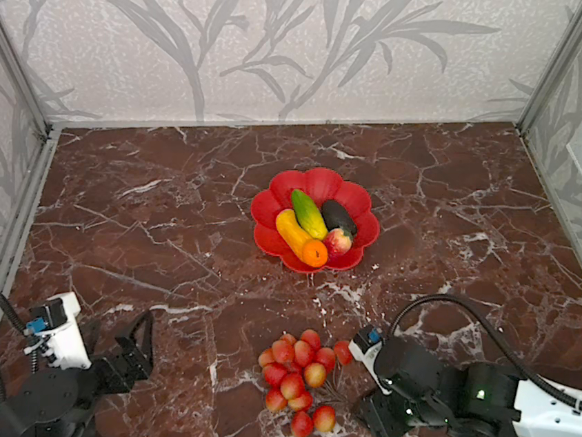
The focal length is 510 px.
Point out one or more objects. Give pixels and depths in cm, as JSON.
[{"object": "yellow fake squash", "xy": [288, 226], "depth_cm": 100.9}, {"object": "green yellow fake cucumber", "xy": [307, 215], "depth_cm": 102.2}, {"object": "dark fake avocado", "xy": [334, 215], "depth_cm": 102.1}]
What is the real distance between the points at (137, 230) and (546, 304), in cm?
80.8
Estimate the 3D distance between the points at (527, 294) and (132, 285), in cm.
75.5
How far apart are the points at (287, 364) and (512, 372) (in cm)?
35.1
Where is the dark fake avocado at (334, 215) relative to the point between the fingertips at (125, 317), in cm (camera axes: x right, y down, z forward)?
33.8, -11.4, 30.9
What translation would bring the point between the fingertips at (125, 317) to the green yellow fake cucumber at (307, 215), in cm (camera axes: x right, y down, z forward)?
28.4, -11.4, 31.0
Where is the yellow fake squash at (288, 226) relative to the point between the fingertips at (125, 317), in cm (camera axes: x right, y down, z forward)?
24.5, -9.5, 29.7
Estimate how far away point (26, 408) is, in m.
0.491
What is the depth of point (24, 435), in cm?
48.7
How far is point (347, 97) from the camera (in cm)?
123.2
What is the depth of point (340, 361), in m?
0.863
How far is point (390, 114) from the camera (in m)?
1.270
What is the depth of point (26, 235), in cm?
104.3
